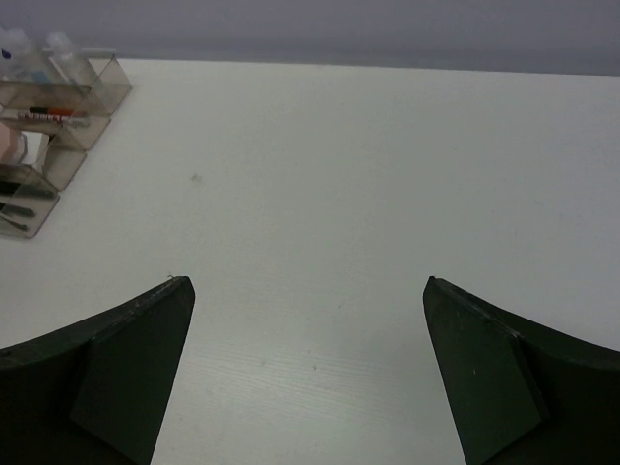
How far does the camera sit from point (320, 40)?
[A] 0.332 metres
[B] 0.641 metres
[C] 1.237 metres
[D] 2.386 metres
B
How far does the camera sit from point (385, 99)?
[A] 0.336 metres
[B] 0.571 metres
B
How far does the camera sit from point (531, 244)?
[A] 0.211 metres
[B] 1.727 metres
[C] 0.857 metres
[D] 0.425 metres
D
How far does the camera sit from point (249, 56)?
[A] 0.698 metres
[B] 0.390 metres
A
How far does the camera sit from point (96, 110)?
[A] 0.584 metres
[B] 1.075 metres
A
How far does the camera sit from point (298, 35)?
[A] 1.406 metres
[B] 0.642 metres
B
